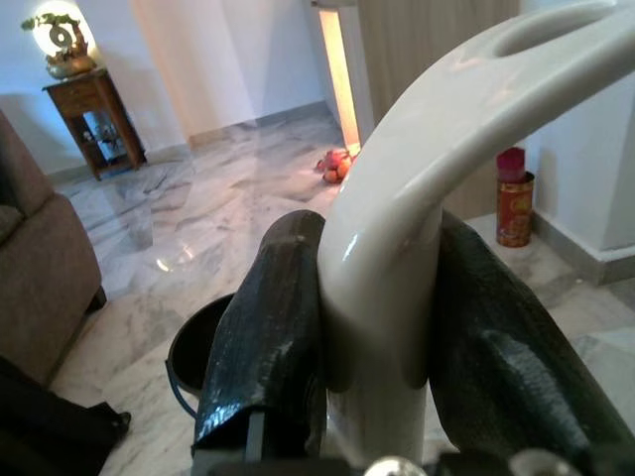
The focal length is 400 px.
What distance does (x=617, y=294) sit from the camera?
3.351 feet

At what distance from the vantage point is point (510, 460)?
68 millimetres

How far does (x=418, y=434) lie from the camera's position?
0.09 metres

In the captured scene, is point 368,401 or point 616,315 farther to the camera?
point 616,315

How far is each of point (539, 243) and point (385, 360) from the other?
4.428 feet

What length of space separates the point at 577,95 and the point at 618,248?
116.9 cm

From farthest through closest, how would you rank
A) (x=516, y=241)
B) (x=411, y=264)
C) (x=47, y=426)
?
1. (x=516, y=241)
2. (x=47, y=426)
3. (x=411, y=264)

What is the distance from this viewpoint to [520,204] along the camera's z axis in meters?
1.16

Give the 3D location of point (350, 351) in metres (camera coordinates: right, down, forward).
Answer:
(0.005, 0.020, 0.067)

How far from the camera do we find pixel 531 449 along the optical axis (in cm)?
6.7

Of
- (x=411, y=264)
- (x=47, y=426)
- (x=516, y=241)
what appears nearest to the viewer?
(x=411, y=264)

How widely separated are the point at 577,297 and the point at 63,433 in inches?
50.70

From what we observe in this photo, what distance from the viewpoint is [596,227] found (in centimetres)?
100.6

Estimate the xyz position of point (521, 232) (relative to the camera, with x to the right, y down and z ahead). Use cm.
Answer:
(61.2, 0.4, 121.7)

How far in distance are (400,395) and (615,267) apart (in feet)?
3.90

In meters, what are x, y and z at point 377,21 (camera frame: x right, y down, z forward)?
(0.151, -0.544, 1.042)

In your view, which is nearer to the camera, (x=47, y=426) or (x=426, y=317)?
(x=426, y=317)

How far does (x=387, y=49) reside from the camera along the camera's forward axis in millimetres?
1085

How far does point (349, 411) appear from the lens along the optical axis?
0.08 m

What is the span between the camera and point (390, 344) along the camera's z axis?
64 millimetres

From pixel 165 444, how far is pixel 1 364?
409 mm

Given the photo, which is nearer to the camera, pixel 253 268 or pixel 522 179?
pixel 253 268

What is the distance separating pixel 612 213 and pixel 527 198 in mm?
231
